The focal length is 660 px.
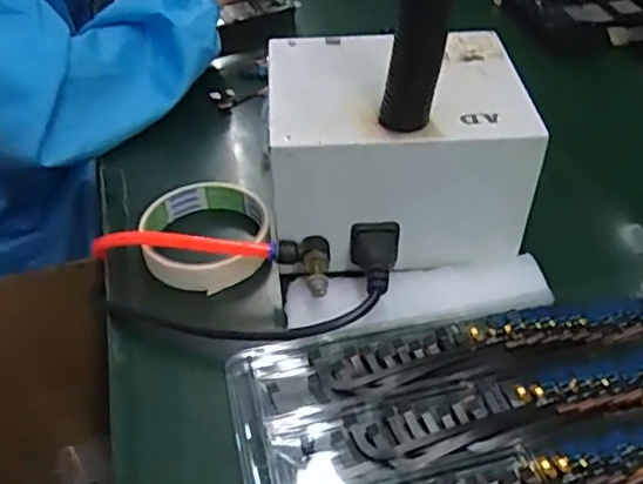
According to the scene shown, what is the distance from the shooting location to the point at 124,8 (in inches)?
21.51

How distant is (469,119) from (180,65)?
0.927ft

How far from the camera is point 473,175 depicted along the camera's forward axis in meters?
0.374

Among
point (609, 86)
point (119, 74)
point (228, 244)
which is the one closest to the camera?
point (228, 244)

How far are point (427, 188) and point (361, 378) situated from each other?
0.115 meters

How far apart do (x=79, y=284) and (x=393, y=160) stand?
481 mm

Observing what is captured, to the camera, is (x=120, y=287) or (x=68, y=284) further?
(x=68, y=284)

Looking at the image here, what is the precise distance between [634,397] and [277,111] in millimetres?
245

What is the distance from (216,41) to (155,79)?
61mm

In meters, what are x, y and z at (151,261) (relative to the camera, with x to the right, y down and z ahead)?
(-0.109, 0.012, 0.424)

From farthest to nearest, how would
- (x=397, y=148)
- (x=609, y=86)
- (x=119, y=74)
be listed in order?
(x=609, y=86) > (x=119, y=74) > (x=397, y=148)

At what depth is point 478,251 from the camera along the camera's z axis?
0.414 m

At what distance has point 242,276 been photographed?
42.1 cm

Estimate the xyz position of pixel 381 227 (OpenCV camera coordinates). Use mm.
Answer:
(36, -9, 394)

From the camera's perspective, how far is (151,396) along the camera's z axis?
1.295ft

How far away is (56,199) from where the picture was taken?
66.9cm

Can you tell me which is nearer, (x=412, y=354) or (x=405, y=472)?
(x=405, y=472)

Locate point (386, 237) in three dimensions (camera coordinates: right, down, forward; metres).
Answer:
(0.039, -0.002, 0.391)

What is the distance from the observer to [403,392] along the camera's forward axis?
1.139ft

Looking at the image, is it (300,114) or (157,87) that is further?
(157,87)

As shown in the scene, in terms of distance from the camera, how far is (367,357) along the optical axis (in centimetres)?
36.2

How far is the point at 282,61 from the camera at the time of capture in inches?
16.09

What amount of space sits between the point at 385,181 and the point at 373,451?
147mm
